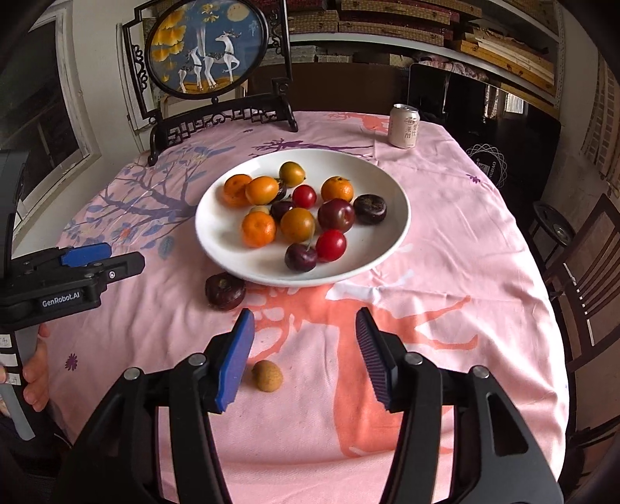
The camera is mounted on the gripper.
The white plate at x=391, y=229 sits deeper in the scene than the dark round fruit at x=224, y=291, by 4.1 centimeters.
The distance between the lens and the dark stand at x=209, y=70 is 41.6 centimeters.
Between pixel x=235, y=441 and the cherry at x=300, y=257, the distance is 17.2 centimeters.
In the depth comparison of the small tan longan at x=267, y=375 and the drink can at x=403, y=126, the closer one is the small tan longan.
The distance separating the drink can at x=403, y=126 and the small tan longan at x=267, y=375 is roughly 48.5 centimeters.
Of the round pink-clothed table at x=464, y=271 and pixel x=235, y=441, the one sitting further away is the round pink-clothed table at x=464, y=271.
